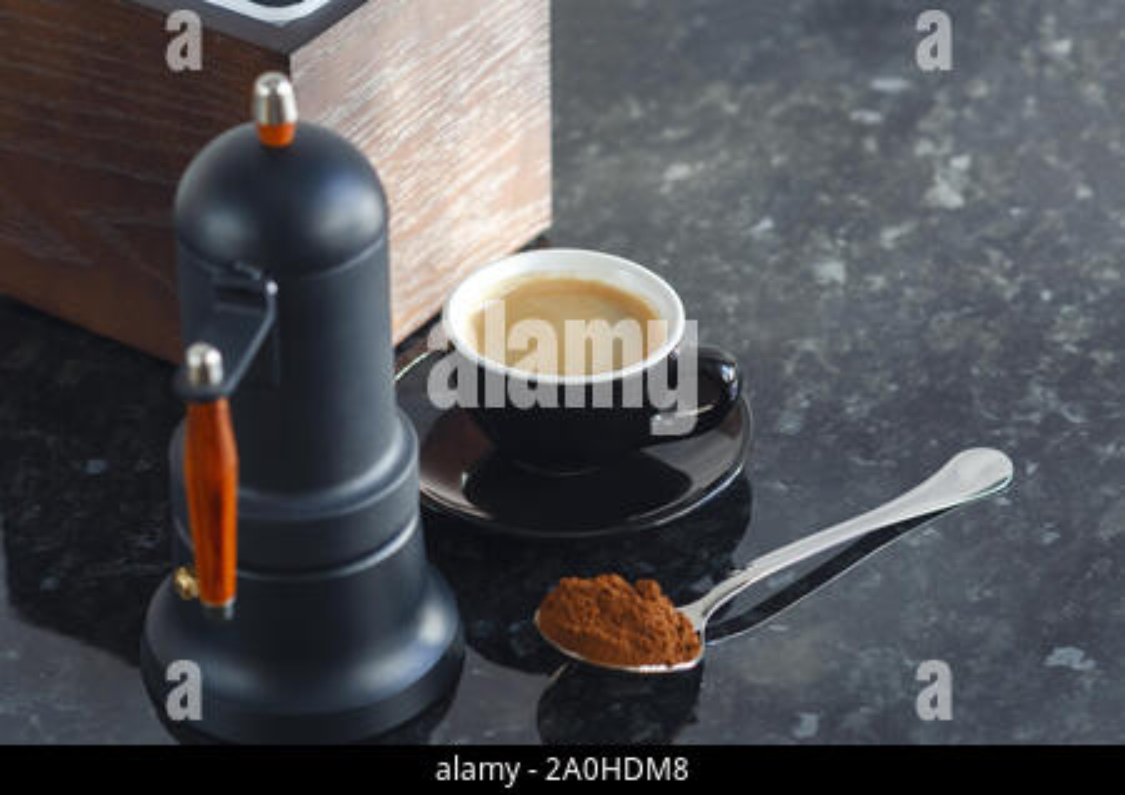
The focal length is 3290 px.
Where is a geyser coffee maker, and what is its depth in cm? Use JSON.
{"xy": [301, 456], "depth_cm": 85.6}
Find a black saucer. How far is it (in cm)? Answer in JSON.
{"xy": [578, 493], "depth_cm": 96.3}
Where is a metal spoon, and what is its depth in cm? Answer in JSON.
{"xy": [906, 508], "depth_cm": 96.5}
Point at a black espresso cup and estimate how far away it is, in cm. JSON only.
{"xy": [593, 398], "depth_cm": 93.5}
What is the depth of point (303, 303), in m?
0.832
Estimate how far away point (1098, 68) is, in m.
1.174
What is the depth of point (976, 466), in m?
0.984
